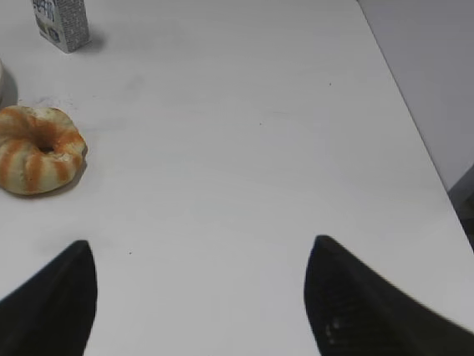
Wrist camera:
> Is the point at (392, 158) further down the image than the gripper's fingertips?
no
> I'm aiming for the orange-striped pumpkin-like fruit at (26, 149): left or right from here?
left
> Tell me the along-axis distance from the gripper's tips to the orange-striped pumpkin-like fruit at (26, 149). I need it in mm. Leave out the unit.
283
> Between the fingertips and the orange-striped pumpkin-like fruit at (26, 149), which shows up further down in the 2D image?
the fingertips
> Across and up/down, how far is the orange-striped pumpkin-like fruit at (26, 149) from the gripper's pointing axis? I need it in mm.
167 to the left and 60 down
